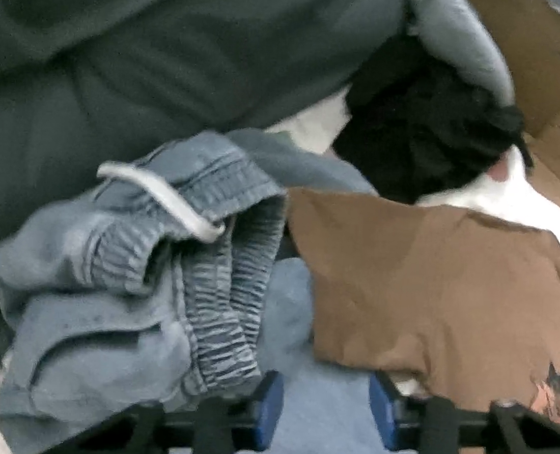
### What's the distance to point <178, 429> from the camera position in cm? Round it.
9

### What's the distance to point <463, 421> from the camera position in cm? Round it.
8

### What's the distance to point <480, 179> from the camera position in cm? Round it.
45

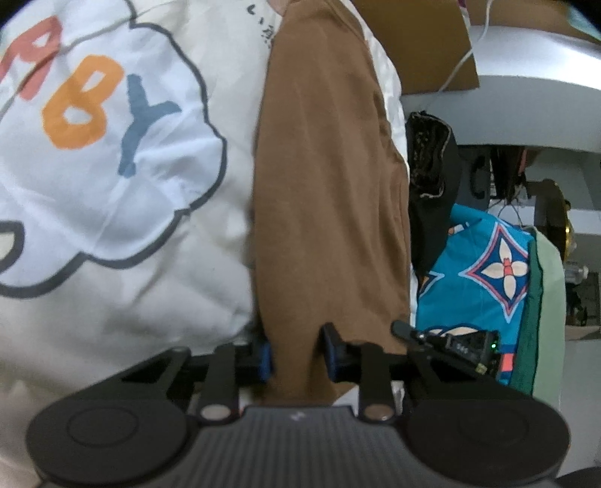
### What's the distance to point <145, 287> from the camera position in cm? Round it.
9

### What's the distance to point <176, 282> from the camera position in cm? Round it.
10

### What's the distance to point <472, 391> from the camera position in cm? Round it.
6

